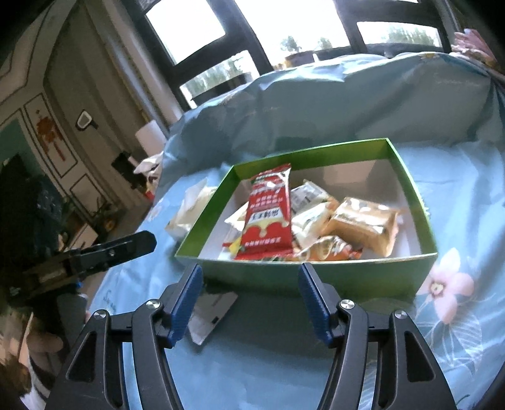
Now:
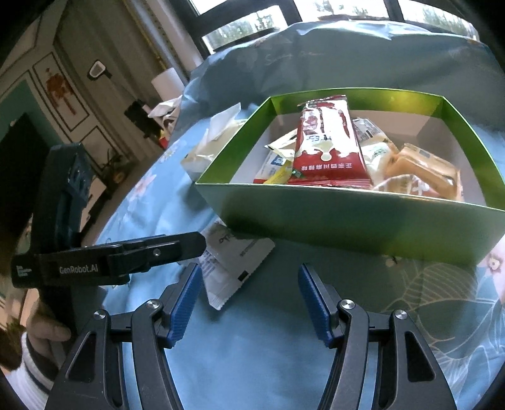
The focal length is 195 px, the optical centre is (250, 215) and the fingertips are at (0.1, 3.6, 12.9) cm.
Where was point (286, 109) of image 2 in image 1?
[248, 175]
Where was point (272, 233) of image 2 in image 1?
[235, 288]
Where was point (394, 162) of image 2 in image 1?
[328, 221]
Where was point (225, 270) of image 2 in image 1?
[201, 316]
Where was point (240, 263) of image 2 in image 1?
[213, 311]
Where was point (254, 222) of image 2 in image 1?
[221, 281]
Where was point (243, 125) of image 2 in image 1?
[212, 197]
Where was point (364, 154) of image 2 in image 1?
[297, 223]
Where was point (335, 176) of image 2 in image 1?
[269, 249]
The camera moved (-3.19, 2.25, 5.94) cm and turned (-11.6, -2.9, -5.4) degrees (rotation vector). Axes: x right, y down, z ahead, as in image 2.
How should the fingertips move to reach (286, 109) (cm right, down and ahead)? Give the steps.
Match in image 1: (248, 175)
Lens distortion: too large to triangulate
Depth: about 26.1 cm
Right of the camera: about 5.5 cm
Down from the camera: about -16.0 cm
Offset = (right, down, depth) - fingertips = (5.5, -16.0, 26.1) - (0.1, 3.6, 12.9) = (5.4, -19.6, 13.2) cm
Between the fingers? no
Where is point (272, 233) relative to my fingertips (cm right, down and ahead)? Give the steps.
Match in image 1: (235, 288)
Lens distortion: small
With the camera's turn undone = (235, 288) rotated by (11.6, 2.9, 5.4) degrees = (241, 244)
Shift in x = 241 - 272 = -31 px
Pixels from centre = 241 - 250 = -9 px
Depth = (focal length * move right - pixels from centre * move ahead) / shift = (195 * (-3.19) - (-9) * 5.94) / (-31) = (-622.05 - (-53.46)) / (-31) = -568.59 / (-31) = 18.3 cm
Right of the camera = (x - centre x) * depth / focal length = (272 - 250) * 18.3 / 195 = 2.1 cm
Down from the camera = (y - centre y) * depth / focal length = (233 - 215) * 18.3 / 195 = 1.7 cm
Offset = (right, down, depth) - fingertips = (2.1, 1.7, 18.3) - (0.1, 3.6, 12.9) = (2.0, -1.9, 5.4) cm
Between the fingers? no
